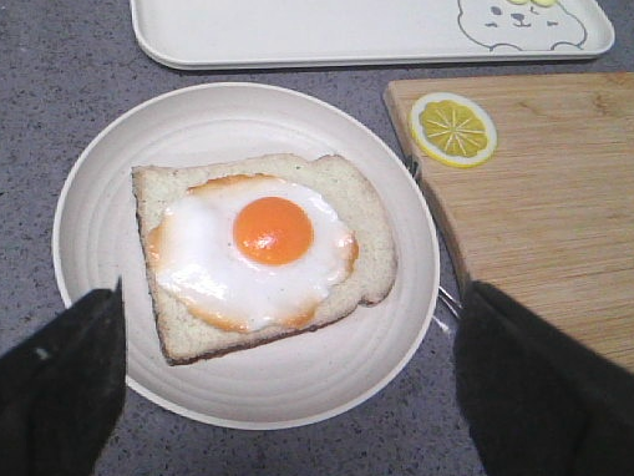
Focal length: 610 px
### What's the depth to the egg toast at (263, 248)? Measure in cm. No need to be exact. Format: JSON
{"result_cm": 31}

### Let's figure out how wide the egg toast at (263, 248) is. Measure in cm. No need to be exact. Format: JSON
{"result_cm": 13}

